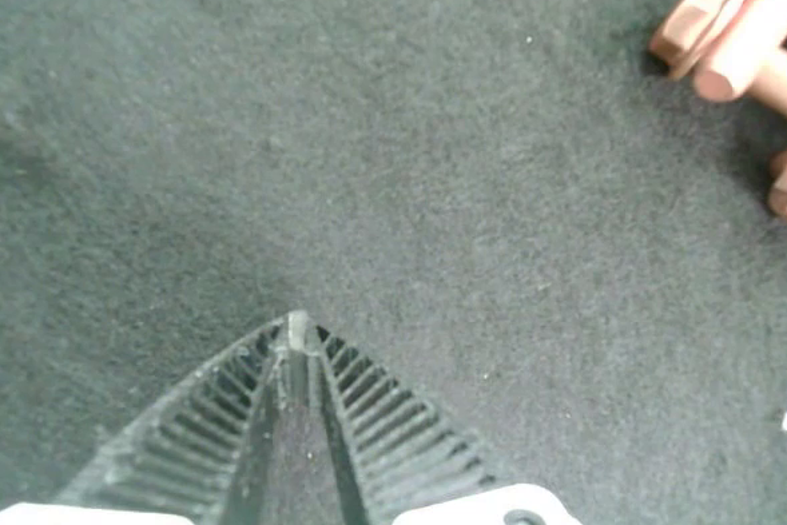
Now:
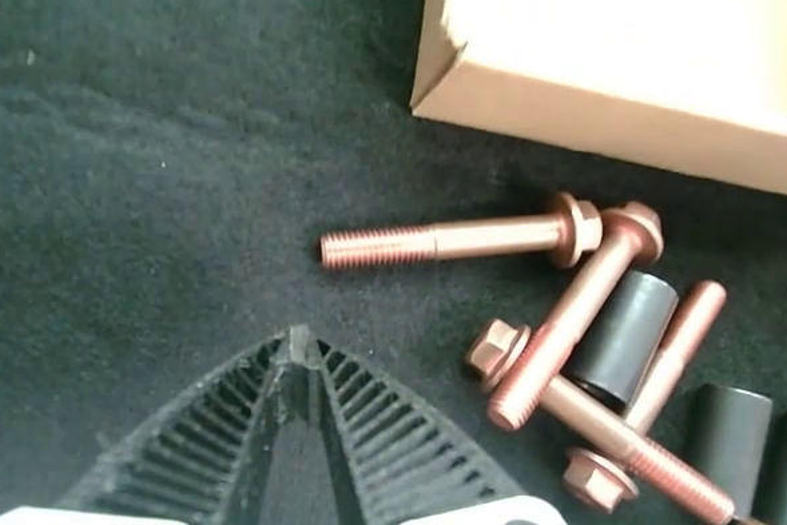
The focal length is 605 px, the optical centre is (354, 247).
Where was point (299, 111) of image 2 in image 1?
out of view
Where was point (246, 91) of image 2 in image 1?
out of view
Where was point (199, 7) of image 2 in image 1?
out of view
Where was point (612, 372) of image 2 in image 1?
out of view
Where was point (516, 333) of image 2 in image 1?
out of view
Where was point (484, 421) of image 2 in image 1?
[668, 126]
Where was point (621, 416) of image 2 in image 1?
out of view
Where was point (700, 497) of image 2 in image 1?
out of view
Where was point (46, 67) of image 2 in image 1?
out of view
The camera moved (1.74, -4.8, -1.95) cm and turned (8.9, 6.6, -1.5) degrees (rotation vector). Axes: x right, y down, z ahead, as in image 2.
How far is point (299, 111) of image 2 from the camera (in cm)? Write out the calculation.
Match in image 1: out of view, so can't triangulate
Estimated depth ≈ 15.5 cm
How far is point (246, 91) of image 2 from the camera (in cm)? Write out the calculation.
Match in image 1: out of view, so can't triangulate
Estimated depth ≈ 15.3 cm
